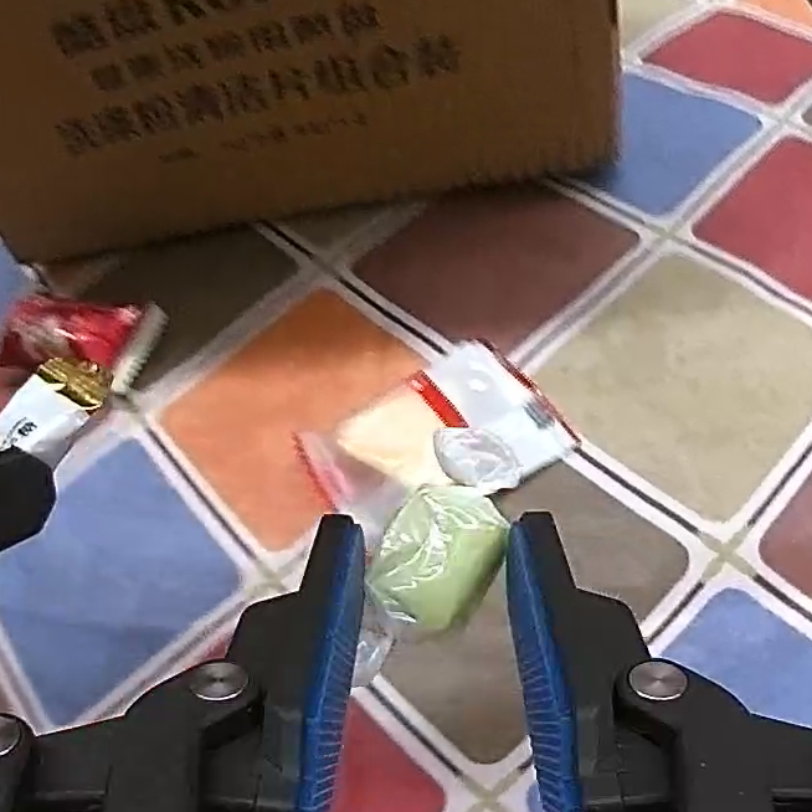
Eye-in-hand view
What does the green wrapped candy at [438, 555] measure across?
0.019 m.

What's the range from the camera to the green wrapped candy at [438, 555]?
0.113 m.

